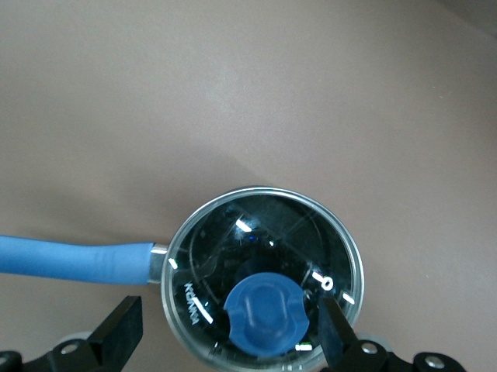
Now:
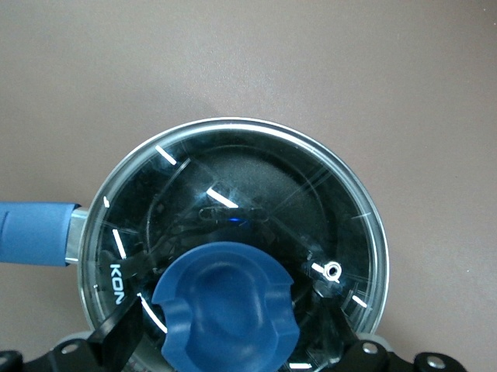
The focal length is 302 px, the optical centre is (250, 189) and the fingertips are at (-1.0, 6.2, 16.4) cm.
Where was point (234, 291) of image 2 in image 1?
[270, 300]
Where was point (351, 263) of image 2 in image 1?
[340, 274]
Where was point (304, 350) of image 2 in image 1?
[308, 335]
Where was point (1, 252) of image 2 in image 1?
[112, 278]
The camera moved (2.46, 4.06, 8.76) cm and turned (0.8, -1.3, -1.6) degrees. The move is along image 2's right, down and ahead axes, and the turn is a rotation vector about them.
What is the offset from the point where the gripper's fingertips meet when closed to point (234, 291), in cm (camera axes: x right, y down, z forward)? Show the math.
In image 1: (270, 300)
Lens distortion: small
Without the rotation = (270, 300) rotated by (-0.8, 1.3, 1.6) degrees = (274, 306)
Shift in x = 274 - 234 = 40 px
Pixels from centre = 274 - 250 = 24 px
Depth = (focal length * move right - pixels from centre * move ahead) / shift = (302 * 2.46 - 24 * 8.76) / 40 = (742.92 - 210.24) / 40 = 532.68 / 40 = 13.3 cm
Right of the camera = (x - centre x) * depth / focal length = (234 - 250) * 13.3 / 302 = -0.7 cm
Down from the camera = (y - centre y) * depth / focal length = (291 - 189) * 13.3 / 302 = 4.5 cm
Offset = (right, down, depth) - fingertips = (-0.7, 4.5, 13.3) - (-1.0, 6.2, 16.4) = (0.3, -1.7, -3.1) cm
Between the fingers? no
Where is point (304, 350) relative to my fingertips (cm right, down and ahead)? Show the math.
In image 1: (308, 335)
Lens distortion: small
Without the rotation = (308, 335) rotated by (-0.8, 1.3, 1.6) degrees = (311, 343)
Shift in x = 311 - 304 = 7 px, too small to triangulate
Estimated depth: about 17.1 cm
Right of the camera = (x - centre x) * depth / focal length = (304 - 250) * 17.1 / 302 = 3.1 cm
Down from the camera = (y - centre y) * depth / focal length = (350 - 189) * 17.1 / 302 = 9.1 cm
Offset = (right, down, depth) - fingertips = (3.1, 9.1, 17.1) - (-1.0, 6.2, 16.4) = (4.1, 2.9, 0.7) cm
Between the fingers? no
